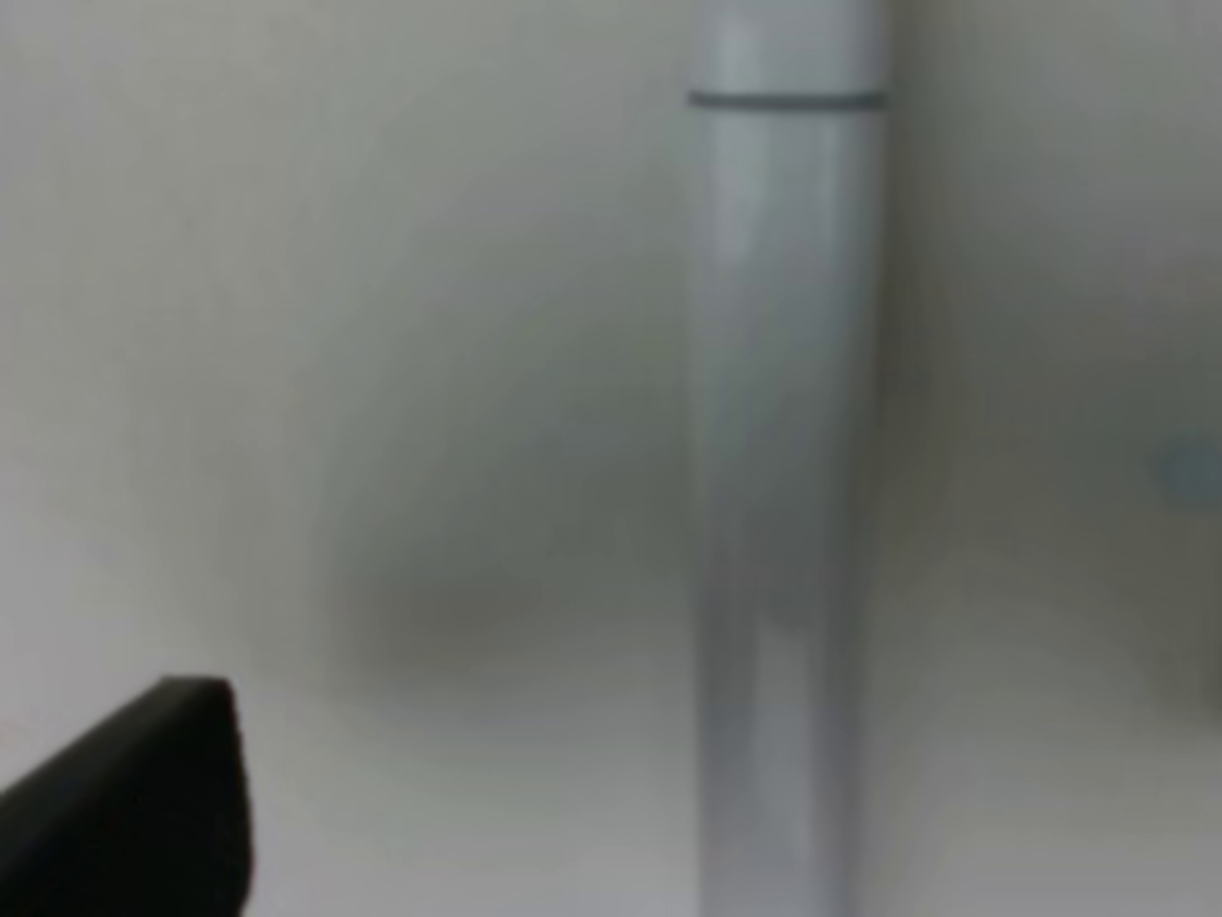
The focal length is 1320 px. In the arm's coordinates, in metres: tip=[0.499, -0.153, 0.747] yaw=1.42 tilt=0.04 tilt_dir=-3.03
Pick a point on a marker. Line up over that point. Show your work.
Marker: pixel (785, 414)
Where the gripper would land: (752, 707)
Offset right in the image ≈ 0.003 m
Offset up in the image ≈ 0.030 m
Image right, in the arm's axes = (cos(yaw), sin(yaw)) = (cos(1.42), sin(1.42)) = (0.150, 0.989)
Image up, in the arm's axes = (-sin(yaw), cos(yaw)) = (-0.989, 0.150)
Move = offset right * image right + offset up * image up = 0.003 * (0.150, 0.989) + 0.030 * (-0.989, 0.150) = (-0.029, 0.007) m
Target = tip + move = (0.499, -0.153) + (-0.029, 0.007) = (0.470, -0.146) m
Length of the move = sqrt((-0.029)^2 + 0.007^2) = 0.030 m
Lined up before moving (within 0.02 m)? 0.030 >= 0.02, so no
